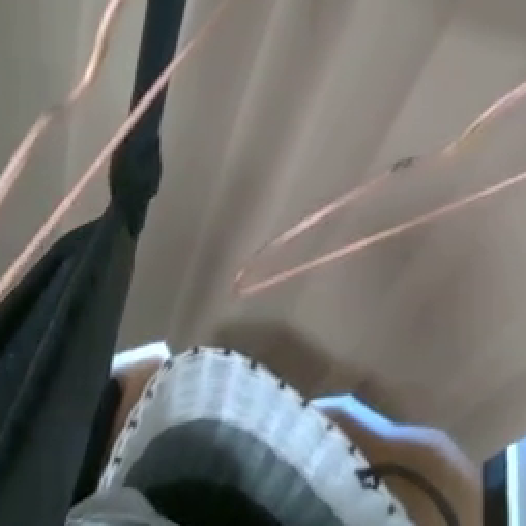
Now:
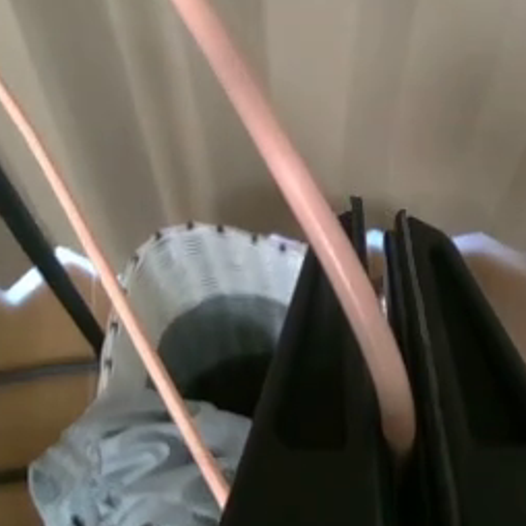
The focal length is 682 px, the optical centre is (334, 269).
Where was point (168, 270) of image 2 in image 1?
[188, 383]
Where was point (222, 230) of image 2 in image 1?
[254, 367]
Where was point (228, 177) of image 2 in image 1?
[250, 310]
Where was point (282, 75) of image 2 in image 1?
[343, 245]
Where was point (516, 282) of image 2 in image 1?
[461, 484]
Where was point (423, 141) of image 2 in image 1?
[427, 337]
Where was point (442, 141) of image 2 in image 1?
[442, 342]
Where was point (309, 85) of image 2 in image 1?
[360, 260]
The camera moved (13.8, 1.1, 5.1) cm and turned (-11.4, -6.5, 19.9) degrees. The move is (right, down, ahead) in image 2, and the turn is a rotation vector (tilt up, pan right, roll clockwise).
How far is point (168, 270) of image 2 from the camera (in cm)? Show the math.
Match in image 1: (188, 383)
Lens distortion: small
With the camera's turn undone = (188, 383) rotated by (11.4, 6.5, -19.9) degrees = (291, 276)
Disparity in x = 291 - 168 = 123 px
Pixels from centre = 291 - 334 = -43 px
Depth = (focal length · move right - pixels from centre · move ahead) / disparity = (682 · 13.8 - (-43) · 5.1) / 123 = (9411.6 - (-219.3)) / 123 = 9630.9 / 123 = 78.3 cm
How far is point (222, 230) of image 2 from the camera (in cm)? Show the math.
Match in image 1: (254, 367)
Lens distortion: small
With the camera's turn undone = (254, 367) rotated by (11.4, 6.5, -19.9) degrees = (345, 241)
Disparity in x = 345 - 222 = 123 px
Pixels from centre = 345 - 334 = 11 px
Depth = (focal length · move right - pixels from centre · move ahead) / disparity = (682 · 13.8 - 11 · 5.1) / 123 = (9411.6 - 56.1) / 123 = 9355.5 / 123 = 76.1 cm
